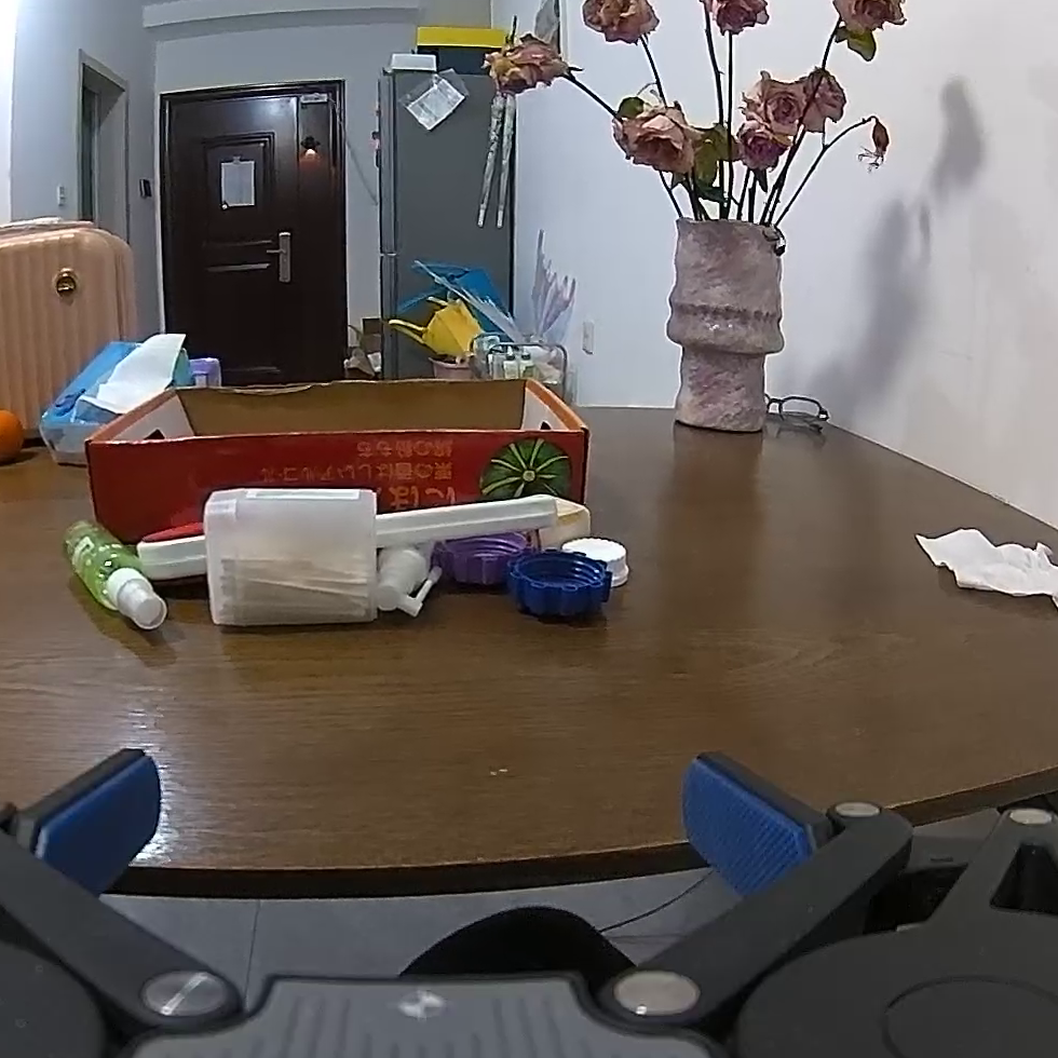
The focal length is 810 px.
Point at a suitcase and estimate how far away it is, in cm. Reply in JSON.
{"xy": [41, 294], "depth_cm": 76.5}
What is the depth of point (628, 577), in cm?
46.0
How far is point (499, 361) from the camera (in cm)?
239.4
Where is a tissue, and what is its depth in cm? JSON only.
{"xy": [1018, 571], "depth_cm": 44.1}
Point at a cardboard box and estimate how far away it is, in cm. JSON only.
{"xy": [407, 439], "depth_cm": 49.9}
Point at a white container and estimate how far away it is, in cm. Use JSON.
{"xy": [287, 556], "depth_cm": 38.4}
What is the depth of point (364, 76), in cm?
433.4
